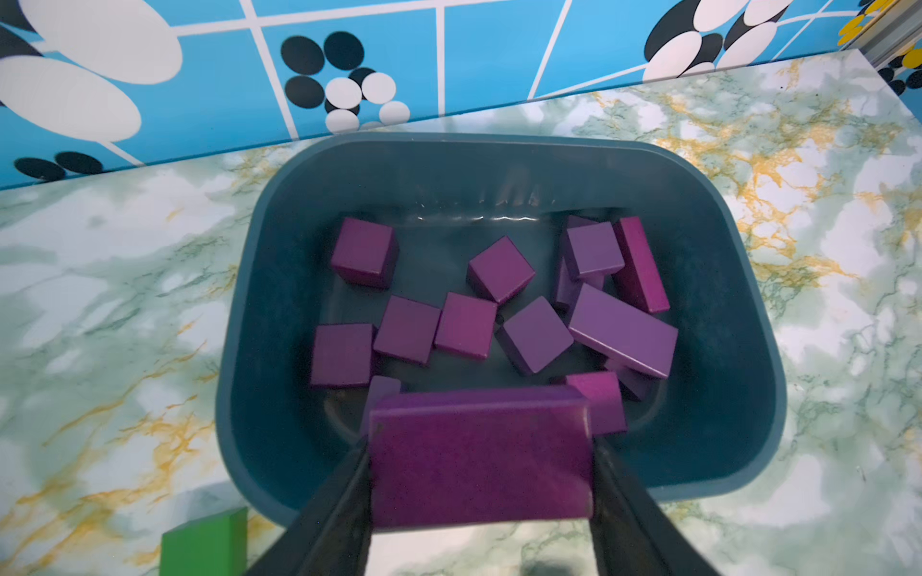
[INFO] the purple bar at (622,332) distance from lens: 181 millimetres.
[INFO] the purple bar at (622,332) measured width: 30 millimetres.
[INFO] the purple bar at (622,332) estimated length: 60 millimetres.
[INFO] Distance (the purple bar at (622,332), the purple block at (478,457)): 127 millimetres.
